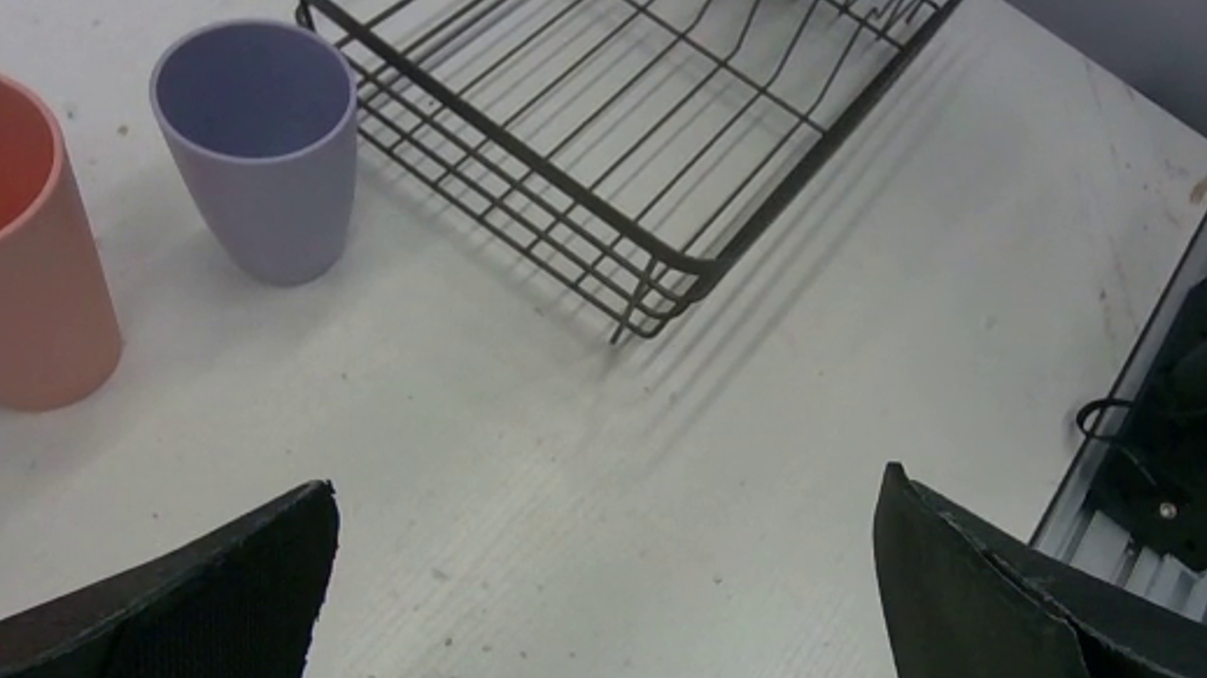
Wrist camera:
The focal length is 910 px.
Any idea how wide the lavender cup is (mm)? -> Roughly 69 millimeters.
Figure out the length of the lavender cup. Report lengths in mm. -> Roughly 111 millimeters.
How far is it from the dish rack at x=595, y=66 over to the lavender cup at x=252, y=96 (mm)? -> Roughly 216 millimeters.
